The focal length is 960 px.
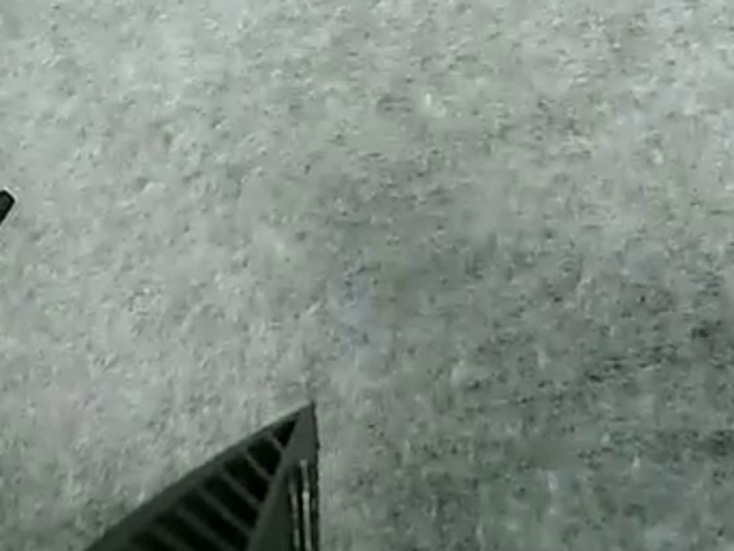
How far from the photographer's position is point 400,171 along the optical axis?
250mm

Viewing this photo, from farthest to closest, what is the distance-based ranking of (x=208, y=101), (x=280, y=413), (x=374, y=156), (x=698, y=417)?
(x=208, y=101)
(x=374, y=156)
(x=280, y=413)
(x=698, y=417)

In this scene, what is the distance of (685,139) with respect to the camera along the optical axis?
232 mm

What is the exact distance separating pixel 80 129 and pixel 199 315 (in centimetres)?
8.2

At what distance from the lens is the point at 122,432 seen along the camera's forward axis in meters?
0.234

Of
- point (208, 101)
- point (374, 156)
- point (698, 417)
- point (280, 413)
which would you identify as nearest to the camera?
point (698, 417)

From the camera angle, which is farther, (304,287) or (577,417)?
(304,287)

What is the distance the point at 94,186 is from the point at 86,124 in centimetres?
2.5

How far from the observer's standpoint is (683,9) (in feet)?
0.823

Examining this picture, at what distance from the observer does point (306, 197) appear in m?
0.254

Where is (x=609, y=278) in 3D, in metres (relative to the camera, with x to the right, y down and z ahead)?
(0.055, 0.001, 0.219)

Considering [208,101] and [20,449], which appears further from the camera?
[208,101]

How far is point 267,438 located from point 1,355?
0.510 ft

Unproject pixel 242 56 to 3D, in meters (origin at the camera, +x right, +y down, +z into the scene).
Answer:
(-0.037, -0.065, 0.285)

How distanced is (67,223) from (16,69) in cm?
6.9

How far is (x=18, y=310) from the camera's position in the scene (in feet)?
0.857

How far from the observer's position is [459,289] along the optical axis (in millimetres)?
228

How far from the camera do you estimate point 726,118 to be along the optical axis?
9.12 inches

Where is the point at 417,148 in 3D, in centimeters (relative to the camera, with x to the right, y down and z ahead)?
(1.3, -3.3, 25.2)

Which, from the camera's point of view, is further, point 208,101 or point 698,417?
point 208,101

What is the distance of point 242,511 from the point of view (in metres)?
0.113

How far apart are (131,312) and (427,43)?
0.358ft

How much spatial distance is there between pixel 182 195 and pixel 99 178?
2.9cm
